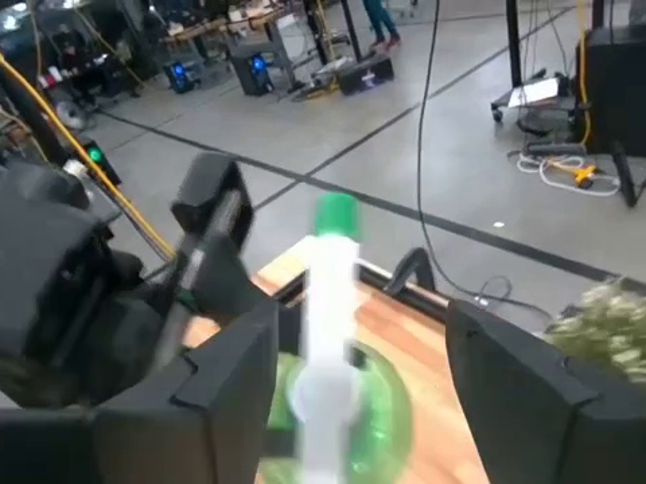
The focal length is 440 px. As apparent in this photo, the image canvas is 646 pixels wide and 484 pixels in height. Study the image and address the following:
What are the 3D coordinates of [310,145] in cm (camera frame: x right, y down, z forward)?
(-10.7, -80.8, 368.3)

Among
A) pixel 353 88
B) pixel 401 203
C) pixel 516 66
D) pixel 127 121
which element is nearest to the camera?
pixel 401 203

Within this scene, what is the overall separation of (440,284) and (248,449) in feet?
6.30

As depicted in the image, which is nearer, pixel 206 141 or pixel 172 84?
pixel 206 141

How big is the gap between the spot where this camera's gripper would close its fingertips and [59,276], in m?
0.10

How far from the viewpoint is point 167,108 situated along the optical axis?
6118 mm

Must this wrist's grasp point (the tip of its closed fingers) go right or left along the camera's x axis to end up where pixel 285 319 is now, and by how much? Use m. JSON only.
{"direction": "left", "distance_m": 0.026}

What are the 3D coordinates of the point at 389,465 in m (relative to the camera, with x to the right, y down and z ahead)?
(0.023, 0.077, 0.149)

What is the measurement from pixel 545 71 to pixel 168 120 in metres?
4.46

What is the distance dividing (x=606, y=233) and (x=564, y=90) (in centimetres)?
121.9

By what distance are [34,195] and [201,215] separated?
0.07 m

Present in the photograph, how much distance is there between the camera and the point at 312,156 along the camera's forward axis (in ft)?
11.43

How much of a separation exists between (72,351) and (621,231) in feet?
7.03

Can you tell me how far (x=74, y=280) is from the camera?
0.15m

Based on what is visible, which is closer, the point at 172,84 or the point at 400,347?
the point at 400,347

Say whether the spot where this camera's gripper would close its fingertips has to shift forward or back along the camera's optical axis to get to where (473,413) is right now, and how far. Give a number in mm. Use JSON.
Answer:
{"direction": "back", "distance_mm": 18}

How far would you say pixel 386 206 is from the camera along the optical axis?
8.404 feet

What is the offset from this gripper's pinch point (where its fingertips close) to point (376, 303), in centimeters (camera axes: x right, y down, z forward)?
(7.3, 7.7, 57.6)

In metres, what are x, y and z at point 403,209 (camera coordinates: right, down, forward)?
(0.455, -0.187, 2.488)

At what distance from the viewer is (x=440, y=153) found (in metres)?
2.89

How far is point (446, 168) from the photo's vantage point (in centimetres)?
270.4

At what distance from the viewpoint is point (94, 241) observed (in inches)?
6.03

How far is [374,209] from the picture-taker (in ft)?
8.48

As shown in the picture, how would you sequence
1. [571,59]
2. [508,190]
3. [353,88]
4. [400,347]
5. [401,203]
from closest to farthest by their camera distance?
[400,347], [508,190], [401,203], [571,59], [353,88]

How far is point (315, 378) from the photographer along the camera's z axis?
0.13 m

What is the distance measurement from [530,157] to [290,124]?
7.880 feet

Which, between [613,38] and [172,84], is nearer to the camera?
[613,38]
